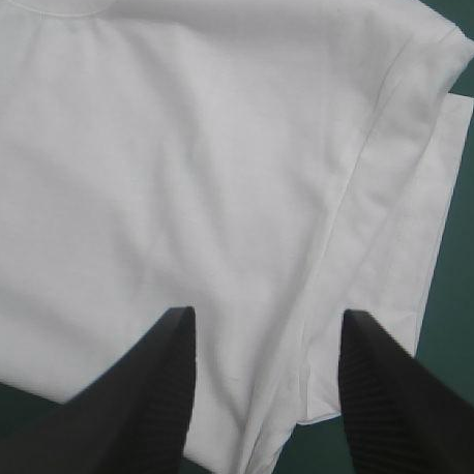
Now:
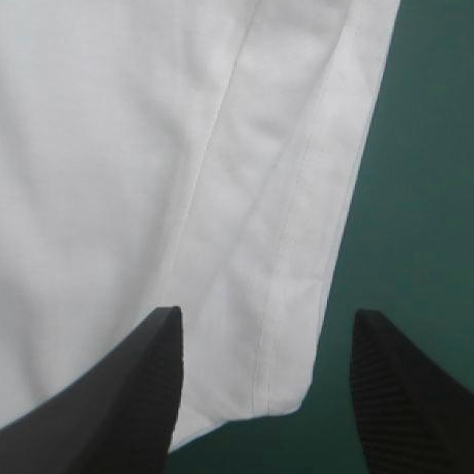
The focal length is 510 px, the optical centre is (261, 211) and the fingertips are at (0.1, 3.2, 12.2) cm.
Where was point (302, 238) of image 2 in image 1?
[402, 280]
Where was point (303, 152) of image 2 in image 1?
[402, 219]
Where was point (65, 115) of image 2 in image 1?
[247, 188]
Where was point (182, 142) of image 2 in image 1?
[321, 206]
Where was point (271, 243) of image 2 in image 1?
[378, 283]
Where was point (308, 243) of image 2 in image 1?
[406, 284]
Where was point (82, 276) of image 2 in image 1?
[250, 293]
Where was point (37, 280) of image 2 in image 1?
[222, 294]
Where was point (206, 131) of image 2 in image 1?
[337, 200]
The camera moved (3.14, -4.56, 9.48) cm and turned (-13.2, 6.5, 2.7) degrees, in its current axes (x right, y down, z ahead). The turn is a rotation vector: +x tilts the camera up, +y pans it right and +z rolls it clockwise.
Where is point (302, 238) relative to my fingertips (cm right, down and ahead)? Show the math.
Match in image 1: (402, 280)
Lens distortion: small
Corrected for the turn = (402, 280) rotated by (13.2, -6.5, -2.7) degrees = (341, 156)
Shift in y = 156 − 238 = -82 px
Pixels from centre = 156 − 211 = -55 px
Depth = (focal length × move down − pixels from centre × move ahead) ÷ shift = (510 × (-4.56) − (-55) × 9.48) ÷ (-82) = (-2325.6 − (-521.4)) ÷ (-82) = -1804.2 ÷ (-82) = 22.0 cm
Right of the camera = (x − centre x) × depth ÷ focal length = (302 − 261) × 22.0 ÷ 510 = 1.8 cm
Down from the camera = (y − centre y) × depth ÷ focal length = (238 − 211) × 22.0 ÷ 510 = 1.2 cm
Offset = (right, down, depth) − fingertips = (1.8, 1.2, 22.0) − (0.1, 3.2, 12.2) = (1.7, -2.0, 9.8) cm
Between the fingers? no
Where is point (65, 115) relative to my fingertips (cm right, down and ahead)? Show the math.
Match in image 1: (247, 188)
Lens distortion: small
Corrected for the turn = (247, 188) rotated by (13.2, -6.5, -2.7) degrees = (183, 68)
Shift in x = 183 − 65 = 118 px
Pixels from centre = 183 − 261 = -78 px
Depth = (focal length × move right − pixels from centre × move ahead) ÷ shift = (510 × 3.14 − (-78) × 9.48) ÷ 118 = (1601.4 − (-739.44)) ÷ 118 = 2340.84 ÷ 118 = 19.8 cm
Right of the camera = (x − centre x) × depth ÷ focal length = (65 − 261) × 19.8 ÷ 510 = -7.6 cm
Down from the camera = (y − centre y) × depth ÷ focal length = (115 − 211) × 19.8 ÷ 510 = -3.7 cm
Offset = (right, down, depth) − fingertips = (-7.6, -3.7, 19.8) − (0.1, 3.2, 12.2) = (-7.7, -6.9, 7.6) cm
Between the fingers? no
